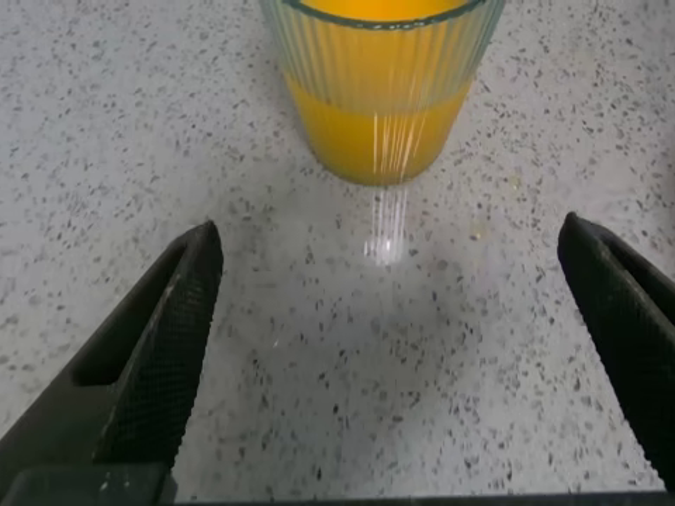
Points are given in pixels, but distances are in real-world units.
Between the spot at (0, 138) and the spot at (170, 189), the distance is 9.8 centimetres.
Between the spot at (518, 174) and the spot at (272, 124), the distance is 12.5 centimetres.
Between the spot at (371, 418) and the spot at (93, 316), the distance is 13.1 centimetres.
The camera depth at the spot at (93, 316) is 20.7 centimetres.
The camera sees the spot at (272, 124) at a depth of 23.3 centimetres.
